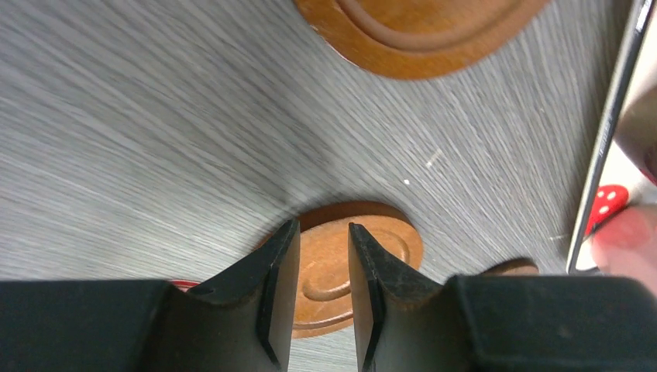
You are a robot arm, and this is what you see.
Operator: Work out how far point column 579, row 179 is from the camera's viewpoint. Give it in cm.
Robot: Relative to the camera, point column 579, row 179 sits at a depth of 22.8 centimeters.
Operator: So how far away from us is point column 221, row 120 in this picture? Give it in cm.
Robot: Seen from the camera, point column 221, row 120 lies at a depth of 11.9 centimeters.
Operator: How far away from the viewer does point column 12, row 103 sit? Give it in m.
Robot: The camera sees point column 12, row 103 at a depth of 0.096 meters.
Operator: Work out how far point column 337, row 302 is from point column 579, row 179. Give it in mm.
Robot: A straight line from point column 337, row 302 to point column 579, row 179 would be 186 millimeters long.
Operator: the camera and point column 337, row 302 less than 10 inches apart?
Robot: yes
